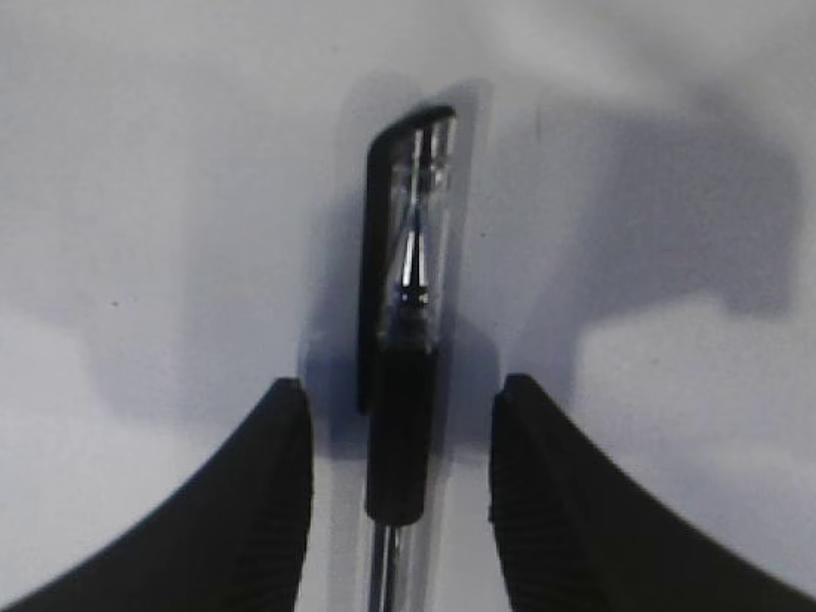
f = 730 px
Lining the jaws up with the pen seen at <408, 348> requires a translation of 0.1 inches right and 0.4 inches up.
